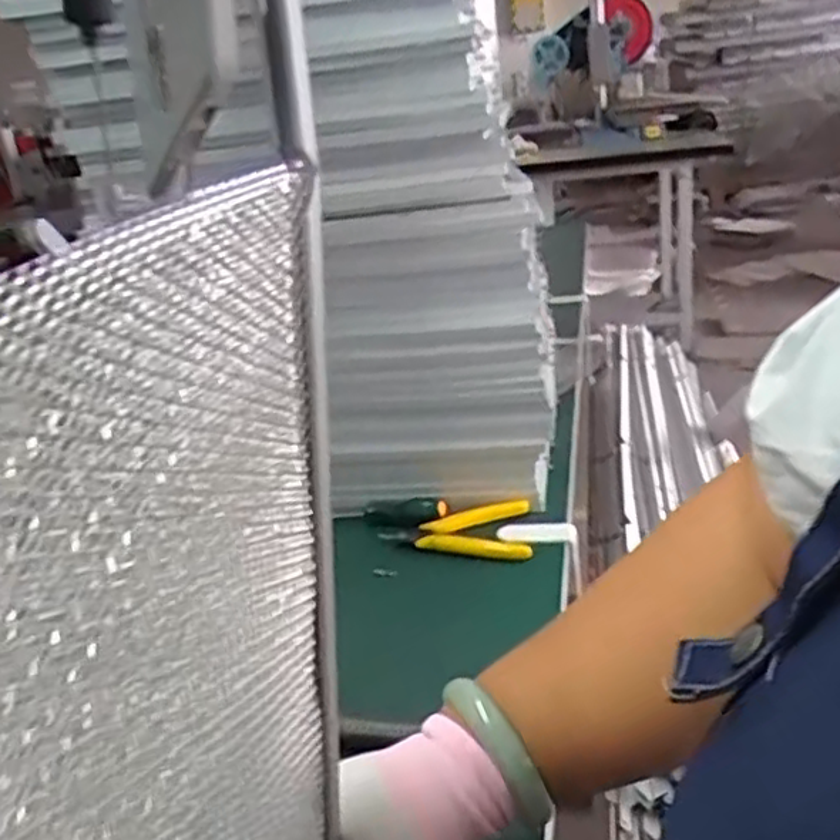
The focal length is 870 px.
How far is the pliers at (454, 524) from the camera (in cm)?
71.3
